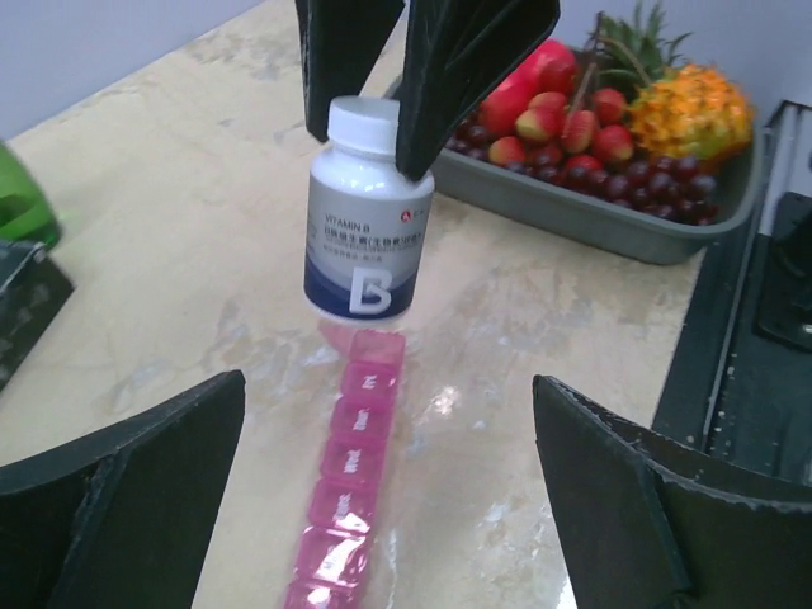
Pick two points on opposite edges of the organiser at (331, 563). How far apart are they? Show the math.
Real span ≈ 3.8 cm
Edge pixels: (320, 466), (380, 479)
Span in the image = √((380 - 320)² + (479 - 466)²) = 61 px
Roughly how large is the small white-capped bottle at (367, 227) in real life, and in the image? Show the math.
Real span ≈ 8.9 cm
Edge pixels: (360, 322), (378, 99)
Span in the image = √((378 - 360)² + (322 - 99)²) = 224 px
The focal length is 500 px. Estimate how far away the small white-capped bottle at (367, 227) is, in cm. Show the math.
Depth = focal length · real span / span in the image = 500 · 8.9 / 224 = 19.9 cm
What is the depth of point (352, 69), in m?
0.198
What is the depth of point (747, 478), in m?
0.078
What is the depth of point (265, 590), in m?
0.288
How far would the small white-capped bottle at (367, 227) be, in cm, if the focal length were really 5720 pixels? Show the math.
Depth = focal length · real span / span in the image = 5720 · 8.9 / 224 = 227.3 cm
